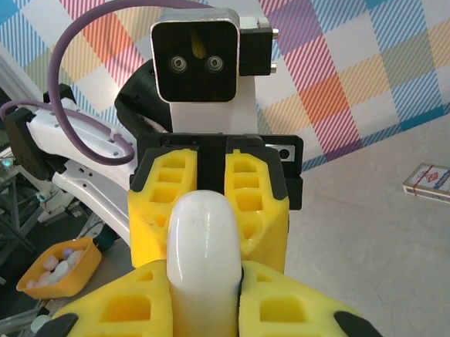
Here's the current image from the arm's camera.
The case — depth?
73 mm
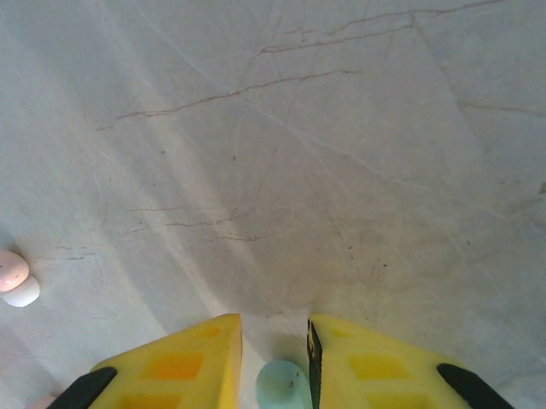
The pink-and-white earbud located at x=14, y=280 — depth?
130 mm
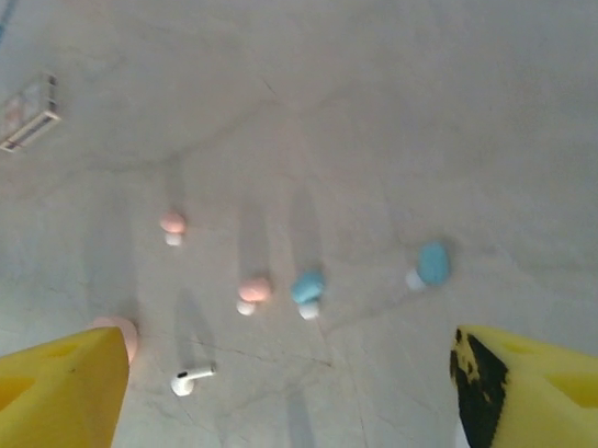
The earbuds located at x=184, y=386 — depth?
284 mm
